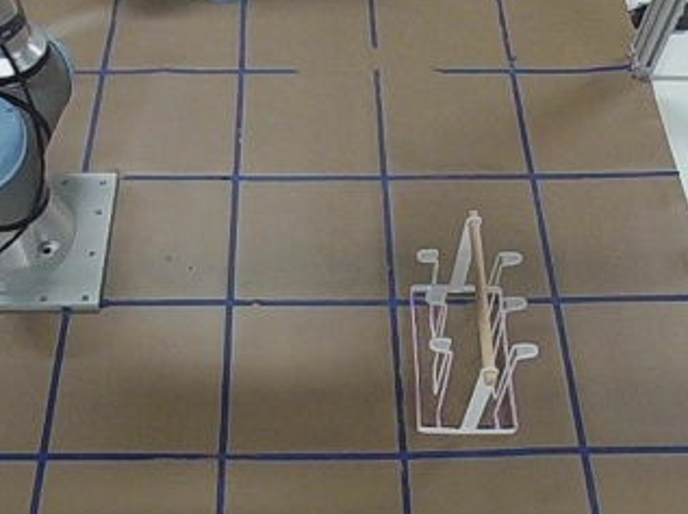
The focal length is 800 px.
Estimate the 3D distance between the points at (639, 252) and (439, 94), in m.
0.438
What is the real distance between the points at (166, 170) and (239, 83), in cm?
22.8
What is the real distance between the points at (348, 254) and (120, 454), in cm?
44.9
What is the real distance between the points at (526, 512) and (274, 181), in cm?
64.4
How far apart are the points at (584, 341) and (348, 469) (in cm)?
39.2
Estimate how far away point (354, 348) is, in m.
1.143
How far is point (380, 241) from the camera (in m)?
1.231
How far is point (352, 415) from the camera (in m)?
1.088
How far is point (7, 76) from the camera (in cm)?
106.1
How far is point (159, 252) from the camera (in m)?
1.225
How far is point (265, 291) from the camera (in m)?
1.188
